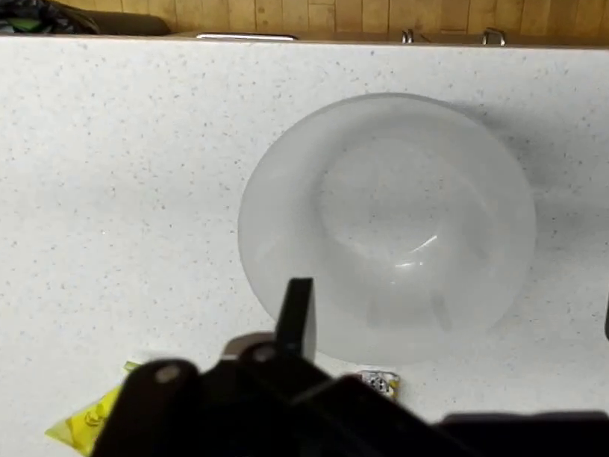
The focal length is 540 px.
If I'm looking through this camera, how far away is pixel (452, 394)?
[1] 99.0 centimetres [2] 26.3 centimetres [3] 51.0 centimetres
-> [3] 51.0 centimetres
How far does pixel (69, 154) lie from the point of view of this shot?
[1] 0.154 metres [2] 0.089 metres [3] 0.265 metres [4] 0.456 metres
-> [4] 0.456 metres
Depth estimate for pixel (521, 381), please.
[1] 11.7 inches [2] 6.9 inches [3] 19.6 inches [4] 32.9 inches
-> [3] 19.6 inches
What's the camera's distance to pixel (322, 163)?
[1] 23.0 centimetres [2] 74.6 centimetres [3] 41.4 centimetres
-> [3] 41.4 centimetres
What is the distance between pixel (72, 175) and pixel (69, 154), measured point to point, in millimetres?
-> 17 millimetres
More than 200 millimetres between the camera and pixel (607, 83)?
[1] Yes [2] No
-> [1] Yes
